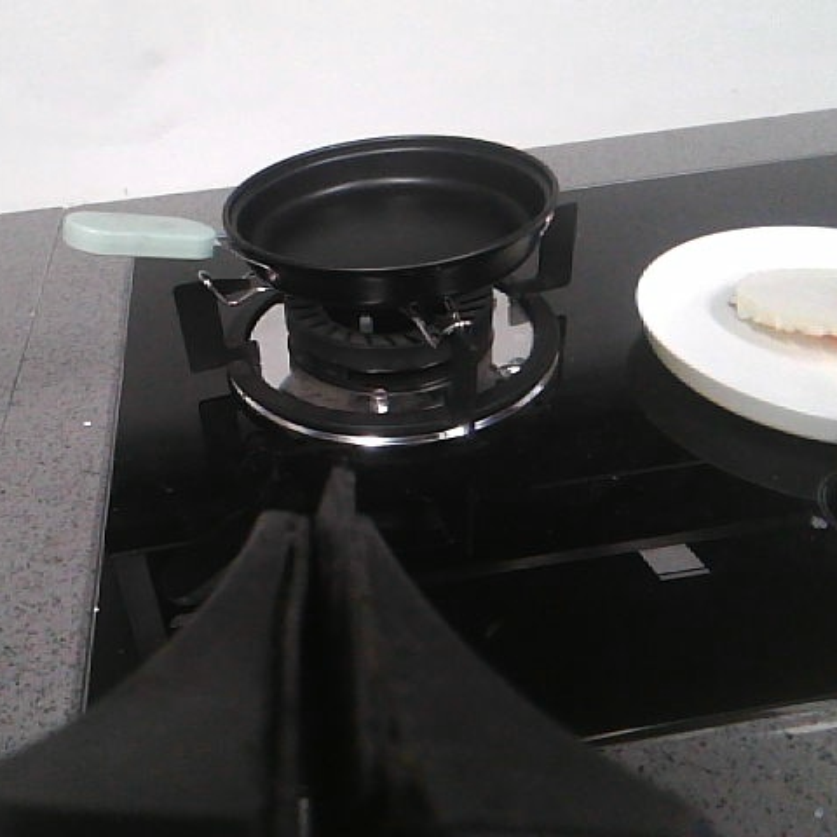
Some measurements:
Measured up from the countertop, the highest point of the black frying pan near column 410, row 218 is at 3.6 inches.
